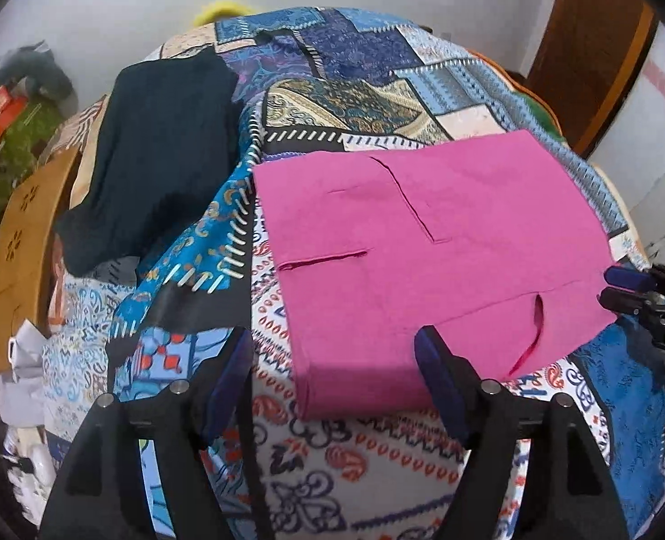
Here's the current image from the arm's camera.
Operator: Let me know the depth of point 547,139. [centimeters] Answer in JSON.
Robot: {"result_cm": 28.2}
Operator: Point 360,111 is how far from the camera in centimeters? Answer in JSON.
Robot: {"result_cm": 28.7}
Operator: Depth-wise, which is further back, point 103,159 or point 281,72? Answer in JSON.
Robot: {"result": "point 281,72"}
Operator: 20 cm — is point 189,246 closer than that to the camera? Answer in JSON.
Robot: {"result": true}
Operator: What's the distance from my viewpoint to point 214,350 in centimeters? Answer in JSON.
Robot: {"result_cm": 12.4}
Operator: distance camera point 164,166
[centimeters] Answer in JSON.
Robot: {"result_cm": 20.9}
Operator: Give an estimate of the distance between point 164,166 and point 281,72. [centimeters] Answer in JSON.
Robot: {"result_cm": 26.6}
